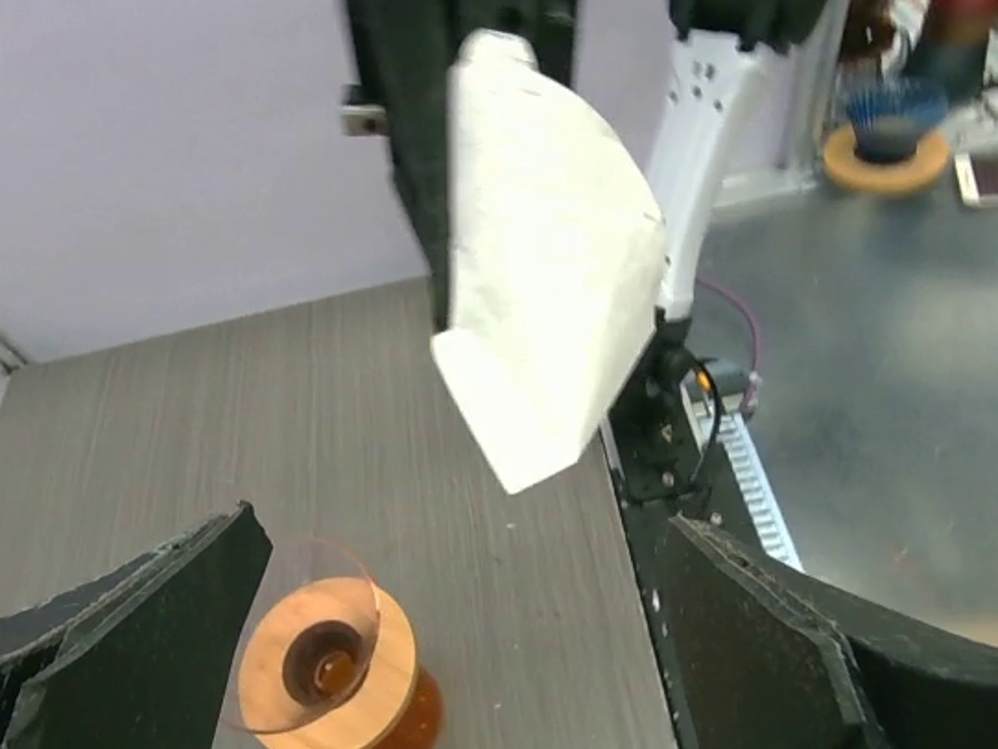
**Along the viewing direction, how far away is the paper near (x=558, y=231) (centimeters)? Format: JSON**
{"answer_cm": 19.7}

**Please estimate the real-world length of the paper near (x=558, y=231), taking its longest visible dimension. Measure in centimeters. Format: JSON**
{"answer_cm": 10.7}

